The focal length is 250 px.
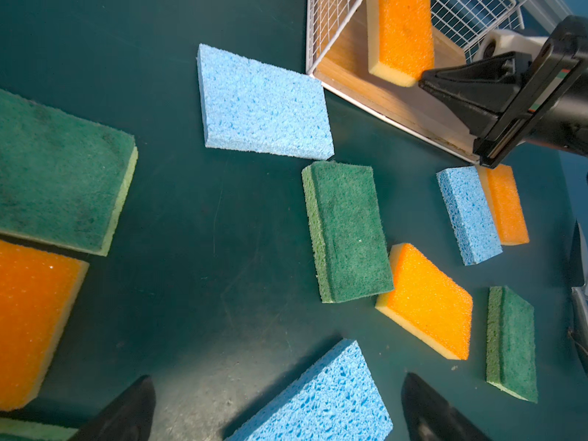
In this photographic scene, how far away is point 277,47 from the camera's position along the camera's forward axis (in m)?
0.249

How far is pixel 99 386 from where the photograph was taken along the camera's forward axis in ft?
0.423

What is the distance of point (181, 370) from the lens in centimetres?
15.0

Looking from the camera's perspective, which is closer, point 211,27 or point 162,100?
point 162,100

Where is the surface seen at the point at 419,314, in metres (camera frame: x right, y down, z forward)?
(0.119, 0.084, 0.239)

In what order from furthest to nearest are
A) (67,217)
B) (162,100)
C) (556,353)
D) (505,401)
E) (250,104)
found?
1. (556,353)
2. (505,401)
3. (250,104)
4. (162,100)
5. (67,217)

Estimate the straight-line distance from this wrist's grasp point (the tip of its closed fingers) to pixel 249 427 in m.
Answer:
0.098

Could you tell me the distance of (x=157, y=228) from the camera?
16.1 cm

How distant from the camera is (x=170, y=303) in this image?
0.155 m

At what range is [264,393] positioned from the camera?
0.561ft

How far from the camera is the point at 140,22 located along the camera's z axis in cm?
18.8

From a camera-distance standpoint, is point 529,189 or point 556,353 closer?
point 556,353

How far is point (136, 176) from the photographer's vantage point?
6.37 inches

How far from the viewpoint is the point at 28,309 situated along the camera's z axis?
0.357 feet

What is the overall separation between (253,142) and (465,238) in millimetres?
284

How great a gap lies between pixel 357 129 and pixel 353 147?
2.3 centimetres

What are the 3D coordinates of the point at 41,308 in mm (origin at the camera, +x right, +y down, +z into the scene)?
(-124, 40, 111)

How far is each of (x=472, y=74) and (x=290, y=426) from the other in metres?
0.313

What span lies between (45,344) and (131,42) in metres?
0.192

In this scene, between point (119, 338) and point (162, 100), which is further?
point (162, 100)

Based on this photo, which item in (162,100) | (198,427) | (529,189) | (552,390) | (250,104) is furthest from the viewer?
(529,189)

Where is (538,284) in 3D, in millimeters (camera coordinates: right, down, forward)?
(379, 93, 404)

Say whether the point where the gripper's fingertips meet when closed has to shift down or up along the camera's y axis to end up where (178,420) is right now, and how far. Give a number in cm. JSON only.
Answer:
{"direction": "down", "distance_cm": 6.1}

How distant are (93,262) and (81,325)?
34mm

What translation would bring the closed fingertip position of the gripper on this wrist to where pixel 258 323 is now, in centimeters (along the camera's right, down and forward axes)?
(-2.1, 1.7, 8.7)

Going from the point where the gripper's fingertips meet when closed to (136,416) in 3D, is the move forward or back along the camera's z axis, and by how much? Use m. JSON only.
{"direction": "back", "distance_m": 0.020}

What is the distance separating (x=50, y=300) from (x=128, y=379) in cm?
6.0
